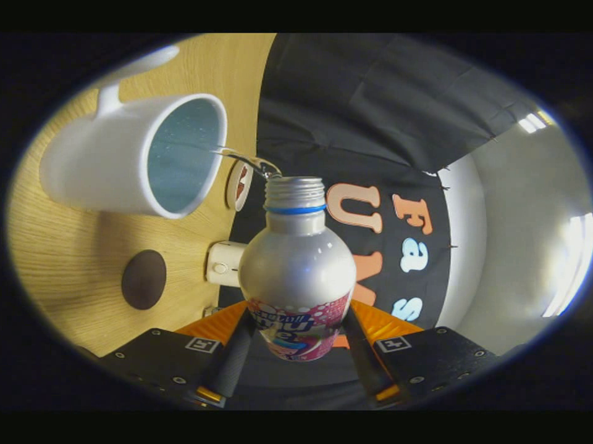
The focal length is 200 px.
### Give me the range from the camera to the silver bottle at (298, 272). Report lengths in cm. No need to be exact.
Approximately 9 cm.

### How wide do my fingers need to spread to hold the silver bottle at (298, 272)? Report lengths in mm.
Probably around 60 mm.

